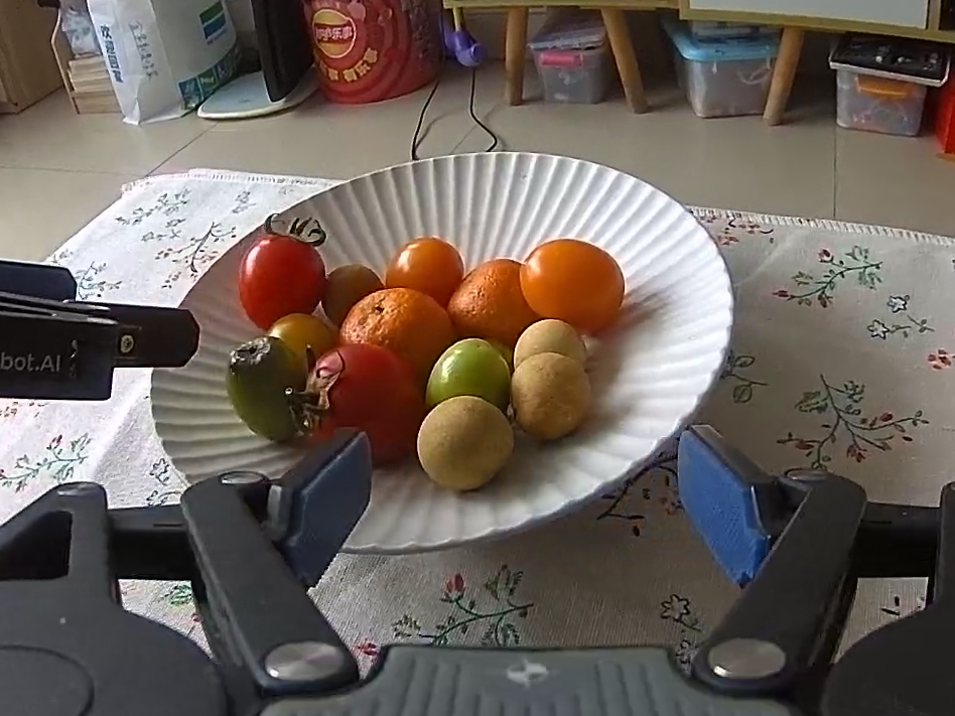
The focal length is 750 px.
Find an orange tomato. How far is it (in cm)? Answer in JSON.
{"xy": [571, 280], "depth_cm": 25.6}
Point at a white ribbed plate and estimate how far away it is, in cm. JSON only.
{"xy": [499, 203], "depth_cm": 33.2}
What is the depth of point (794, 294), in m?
0.305
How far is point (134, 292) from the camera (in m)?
0.369
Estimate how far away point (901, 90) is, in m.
1.028
